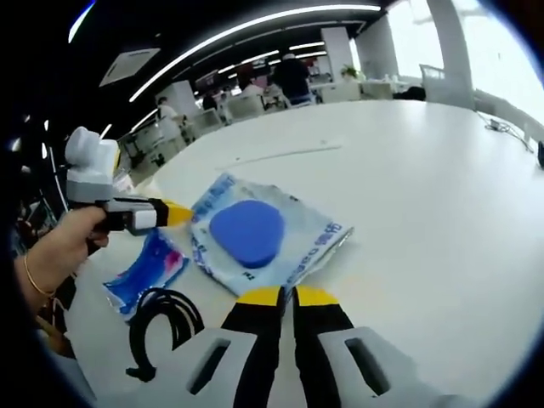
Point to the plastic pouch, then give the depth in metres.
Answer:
[304,231], 0.171 metres

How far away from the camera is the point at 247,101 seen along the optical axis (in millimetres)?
2143

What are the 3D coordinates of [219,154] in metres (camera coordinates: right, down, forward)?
(-0.188, -0.156, 0.496)

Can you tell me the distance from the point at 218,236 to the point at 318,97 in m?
2.978

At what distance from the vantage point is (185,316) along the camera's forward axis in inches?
5.20

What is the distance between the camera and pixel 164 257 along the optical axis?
17.9cm

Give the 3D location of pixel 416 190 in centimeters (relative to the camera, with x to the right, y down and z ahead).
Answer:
(16.9, -2.0, 18.1)

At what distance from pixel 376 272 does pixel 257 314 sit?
104 mm

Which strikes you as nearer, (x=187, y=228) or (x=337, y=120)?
(x=187, y=228)

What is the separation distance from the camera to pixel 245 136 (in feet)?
1.880

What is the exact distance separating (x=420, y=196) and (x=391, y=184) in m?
0.044

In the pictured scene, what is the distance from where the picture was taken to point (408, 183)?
0.643 feet

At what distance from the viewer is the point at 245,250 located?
0.172m

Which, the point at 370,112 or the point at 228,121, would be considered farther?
the point at 228,121

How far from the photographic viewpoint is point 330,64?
3933mm

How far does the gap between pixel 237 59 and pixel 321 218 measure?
5964 mm

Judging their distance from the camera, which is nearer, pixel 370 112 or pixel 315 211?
pixel 315 211

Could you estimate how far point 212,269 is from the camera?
0.168 m
